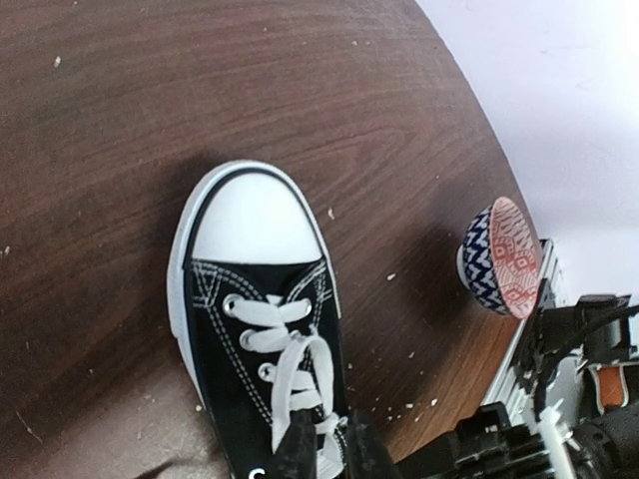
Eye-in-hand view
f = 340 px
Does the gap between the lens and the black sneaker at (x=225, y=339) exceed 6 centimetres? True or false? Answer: True
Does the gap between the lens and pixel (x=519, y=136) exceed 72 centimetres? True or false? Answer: False
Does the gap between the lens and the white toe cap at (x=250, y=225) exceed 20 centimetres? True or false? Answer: False
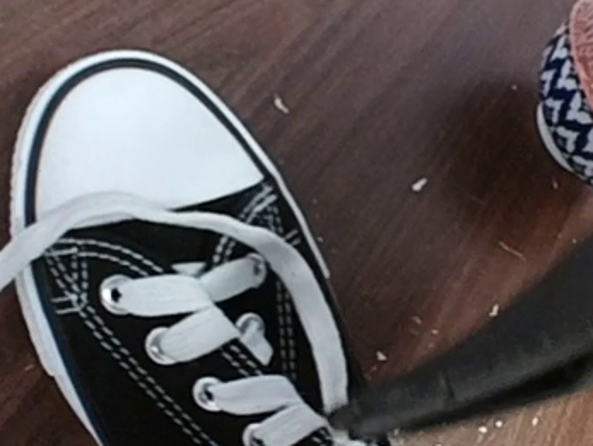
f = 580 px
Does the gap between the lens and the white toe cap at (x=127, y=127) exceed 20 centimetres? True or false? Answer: False
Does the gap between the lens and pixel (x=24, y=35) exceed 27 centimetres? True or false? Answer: False
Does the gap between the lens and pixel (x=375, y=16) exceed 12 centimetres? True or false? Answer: True
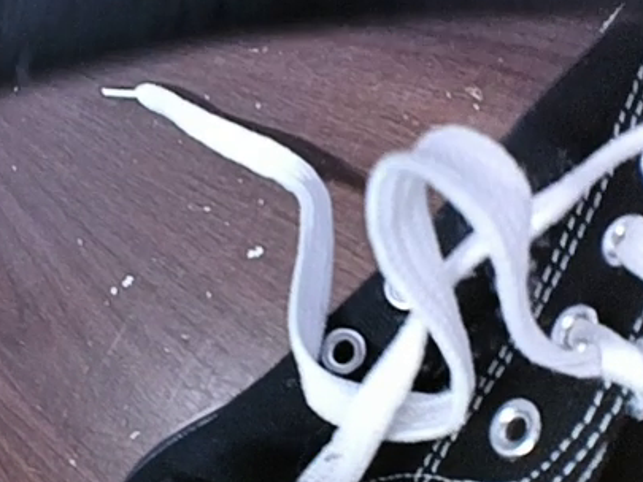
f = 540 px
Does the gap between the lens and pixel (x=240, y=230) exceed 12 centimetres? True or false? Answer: True
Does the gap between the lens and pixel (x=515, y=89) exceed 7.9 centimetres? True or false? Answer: True
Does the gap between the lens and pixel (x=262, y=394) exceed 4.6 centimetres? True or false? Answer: True
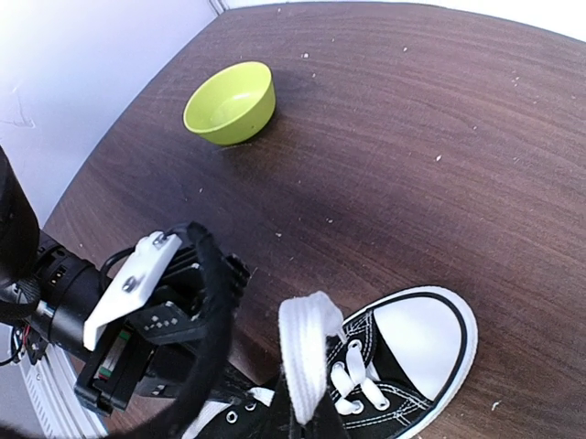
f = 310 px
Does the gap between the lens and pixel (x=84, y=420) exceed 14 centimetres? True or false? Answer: True
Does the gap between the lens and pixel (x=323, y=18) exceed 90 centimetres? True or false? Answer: False
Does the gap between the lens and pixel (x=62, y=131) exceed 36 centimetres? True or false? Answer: True
